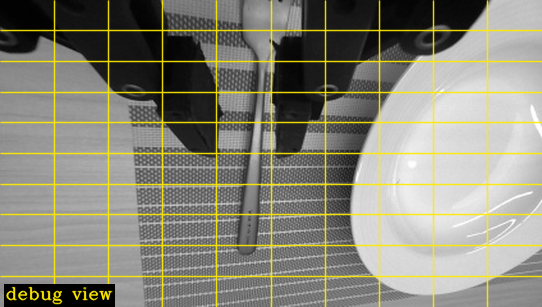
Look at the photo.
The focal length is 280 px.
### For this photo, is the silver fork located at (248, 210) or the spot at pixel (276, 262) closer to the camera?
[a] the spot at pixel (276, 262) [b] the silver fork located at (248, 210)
[b]

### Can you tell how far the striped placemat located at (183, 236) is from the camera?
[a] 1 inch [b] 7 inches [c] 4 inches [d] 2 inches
[b]

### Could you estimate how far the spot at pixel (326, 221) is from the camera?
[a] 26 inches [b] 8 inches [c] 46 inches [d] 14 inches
[b]

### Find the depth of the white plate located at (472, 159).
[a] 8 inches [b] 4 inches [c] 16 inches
[a]

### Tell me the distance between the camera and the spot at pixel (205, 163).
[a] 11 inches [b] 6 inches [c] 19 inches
[b]

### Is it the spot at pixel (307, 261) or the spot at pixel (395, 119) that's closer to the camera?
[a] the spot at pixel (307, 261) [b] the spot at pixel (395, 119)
[b]

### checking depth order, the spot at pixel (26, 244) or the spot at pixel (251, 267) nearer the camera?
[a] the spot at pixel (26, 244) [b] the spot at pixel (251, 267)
[a]

